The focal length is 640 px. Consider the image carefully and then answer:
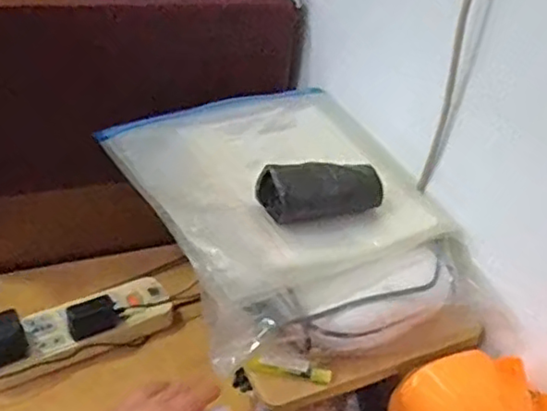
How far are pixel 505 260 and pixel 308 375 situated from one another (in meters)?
0.217

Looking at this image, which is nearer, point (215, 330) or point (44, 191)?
point (215, 330)

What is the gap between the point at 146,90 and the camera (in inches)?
35.80

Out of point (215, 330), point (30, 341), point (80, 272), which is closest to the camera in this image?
point (215, 330)

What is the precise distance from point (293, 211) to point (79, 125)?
0.445 m

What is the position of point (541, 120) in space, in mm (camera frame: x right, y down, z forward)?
(243, -77, 575)

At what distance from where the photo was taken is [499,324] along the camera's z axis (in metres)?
0.597

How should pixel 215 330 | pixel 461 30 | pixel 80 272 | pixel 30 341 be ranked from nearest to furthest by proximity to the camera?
1. pixel 215 330
2. pixel 461 30
3. pixel 30 341
4. pixel 80 272

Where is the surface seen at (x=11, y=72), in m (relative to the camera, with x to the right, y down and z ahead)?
(-0.325, -0.165, 0.796)

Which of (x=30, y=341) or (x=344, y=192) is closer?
(x=344, y=192)

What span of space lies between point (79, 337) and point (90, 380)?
63mm

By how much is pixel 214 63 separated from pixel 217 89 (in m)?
0.041

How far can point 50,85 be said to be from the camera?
2.745 ft

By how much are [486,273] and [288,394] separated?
0.725 ft

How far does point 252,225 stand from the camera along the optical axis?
22.09 inches

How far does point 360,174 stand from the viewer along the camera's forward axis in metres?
0.589

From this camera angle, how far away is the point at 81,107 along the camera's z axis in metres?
0.877

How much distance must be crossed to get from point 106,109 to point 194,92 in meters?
0.129

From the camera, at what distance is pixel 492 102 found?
1.901ft

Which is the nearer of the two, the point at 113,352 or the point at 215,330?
the point at 215,330

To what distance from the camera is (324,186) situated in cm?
58.0

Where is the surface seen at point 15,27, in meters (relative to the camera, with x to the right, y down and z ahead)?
(-0.307, -0.212, 0.763)

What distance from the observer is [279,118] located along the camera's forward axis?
0.754m
